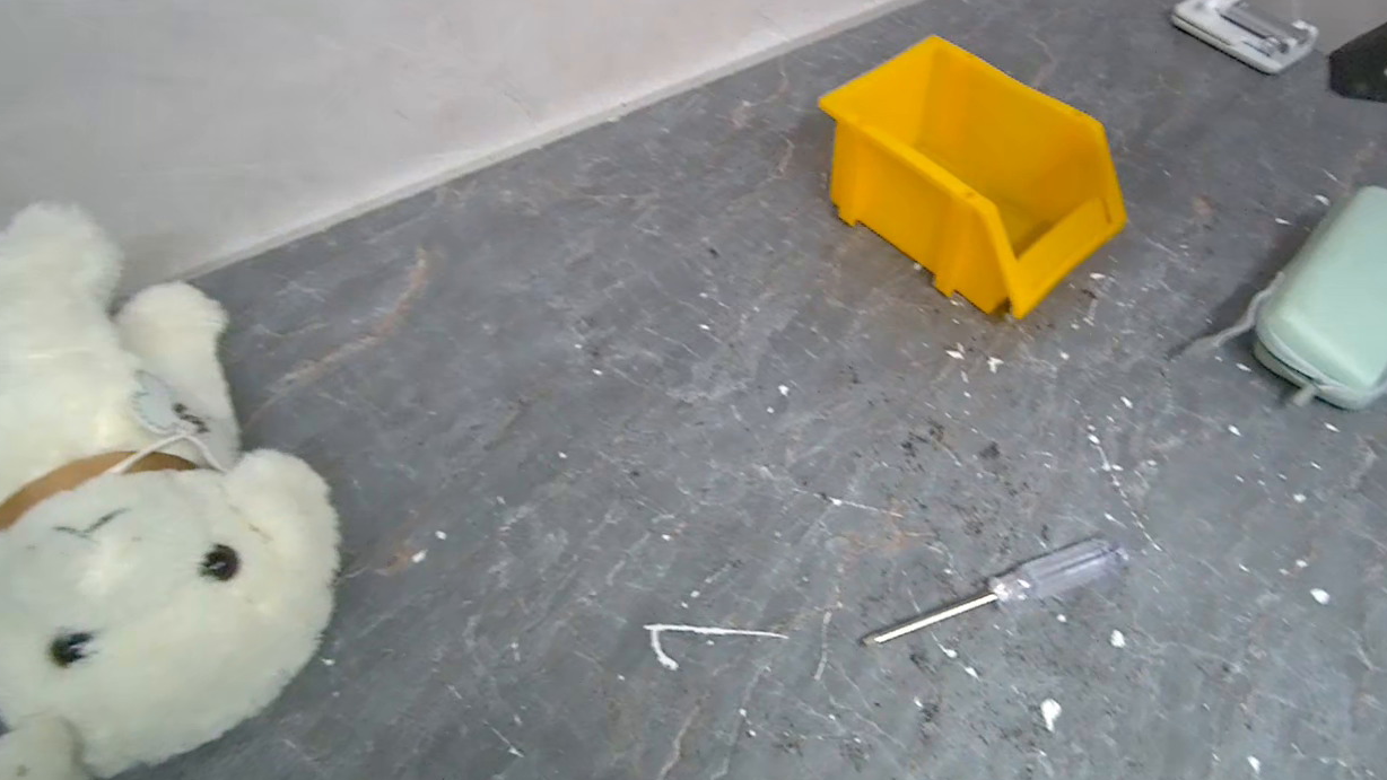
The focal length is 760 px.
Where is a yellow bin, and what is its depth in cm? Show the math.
Location: (1009, 151)
Edges: (853, 81), (1086, 257)
Span in pixels = √((1086 - 853)² + (257 - 81)²) = 292 px
Actual span ≈ 19.1 cm
Distance = focal length · actual span / span in pixels = 760 · 19.1 / 292 = 49.7 cm
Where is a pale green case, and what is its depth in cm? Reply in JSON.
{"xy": [1348, 312], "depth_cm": 45.2}
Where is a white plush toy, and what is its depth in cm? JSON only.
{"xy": [31, 429], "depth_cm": 31.5}
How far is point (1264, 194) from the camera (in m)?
0.567
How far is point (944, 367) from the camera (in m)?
0.471
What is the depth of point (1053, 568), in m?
0.387
